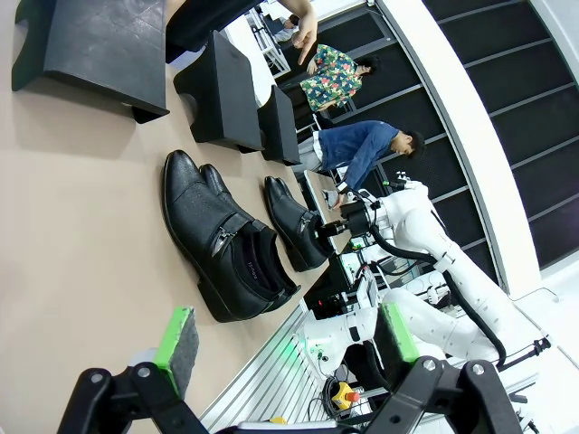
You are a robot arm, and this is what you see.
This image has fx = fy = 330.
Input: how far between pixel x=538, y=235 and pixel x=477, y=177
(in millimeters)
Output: About 1336 mm, straight-line.
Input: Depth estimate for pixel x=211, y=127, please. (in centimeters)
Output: Looks like 60.7 cm.
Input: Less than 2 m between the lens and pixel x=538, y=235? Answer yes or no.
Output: no
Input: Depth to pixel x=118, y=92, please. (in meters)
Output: Around 0.325 m.
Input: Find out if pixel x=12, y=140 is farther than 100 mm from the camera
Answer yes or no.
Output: yes
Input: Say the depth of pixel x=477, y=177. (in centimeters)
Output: Approximately 390.7 cm.
